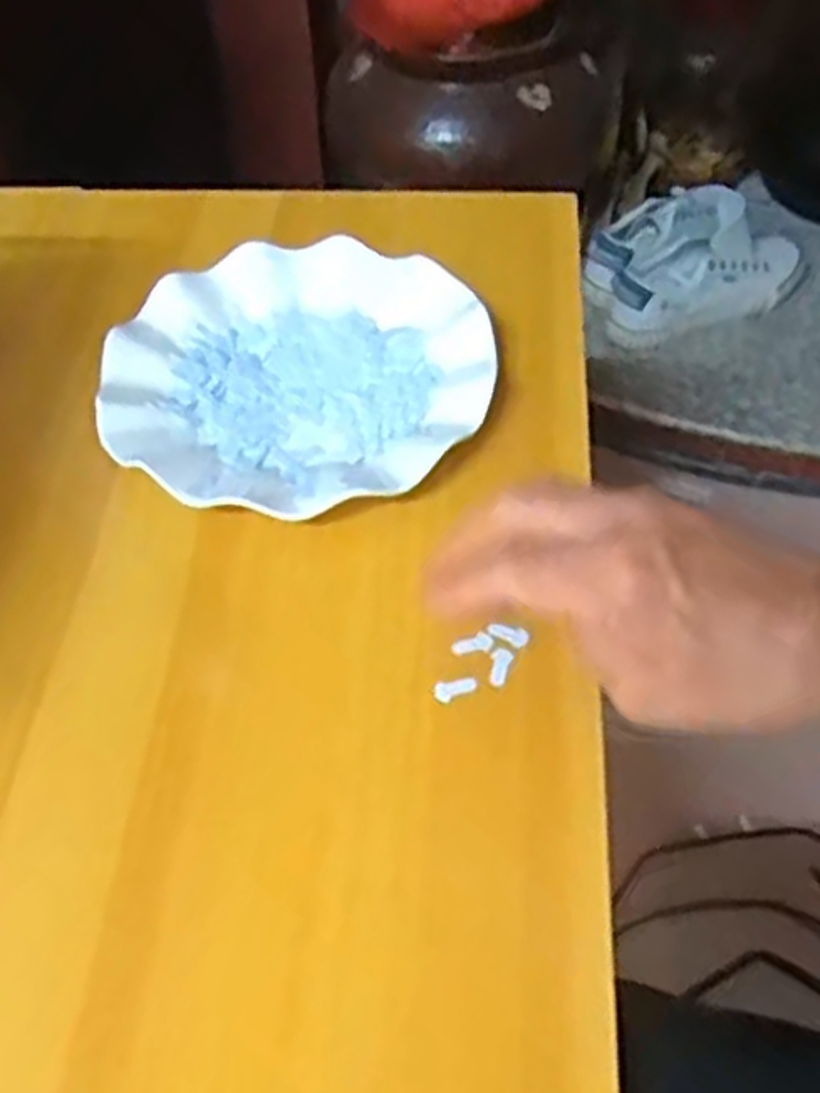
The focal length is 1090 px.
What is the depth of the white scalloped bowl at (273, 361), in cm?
52.4
